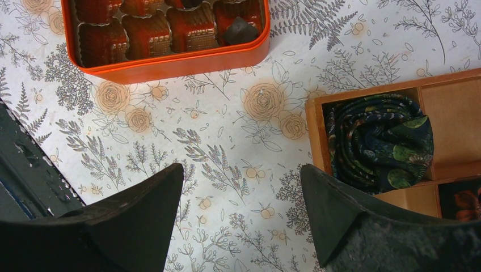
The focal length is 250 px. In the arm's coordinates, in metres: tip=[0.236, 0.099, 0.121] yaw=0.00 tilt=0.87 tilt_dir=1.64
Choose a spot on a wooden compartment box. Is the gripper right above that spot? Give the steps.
Wooden compartment box: pixel (446, 93)
Where the gripper would land: (252, 154)
Gap right in the picture ≈ 0.197 m
Gap up in the picture ≈ 0.063 m
Picture right, in the arm's axes = (cos(yaw), sin(yaw)) = (cos(0.00), sin(0.00)) = (1.000, 0.000)
Picture up, in the arm's axes = (-sin(yaw), cos(yaw)) = (0.000, 1.000)
Move = gap right · picture right + gap up · picture up = 0.197 · (1.000, 0.000) + 0.063 · (0.000, 1.000) = (0.197, 0.063) m
Target = tip + move = (0.236, 0.099) + (0.197, 0.063) = (0.433, 0.162) m
Distance to move = √(0.197² + 0.063²) = 0.207 m
Lined up (within 0.02 m)? 0.207 ≥ 0.02, so no
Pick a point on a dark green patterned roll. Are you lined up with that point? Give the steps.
Dark green patterned roll: pixel (378, 126)
Where the gripper would land: (252, 154)
Gap right in the picture ≈ 0.106 m
Gap up in the picture ≈ 0.028 m
Picture right, in the arm's axes = (cos(yaw), sin(yaw)) = (cos(0.00), sin(0.00)) = (1.000, 0.000)
Picture up, in the arm's axes = (-sin(yaw), cos(yaw)) = (0.000, 1.000)
Move = gap right · picture right + gap up · picture up = 0.106 · (1.000, 0.000) + 0.028 · (0.000, 1.000) = (0.106, 0.028) m
Target = tip + move = (0.236, 0.099) + (0.106, 0.028) = (0.342, 0.127) m
Distance to move = √(0.106² + 0.028²) = 0.110 m
Lined up (within 0.02 m)? 0.110 ≥ 0.02, so no
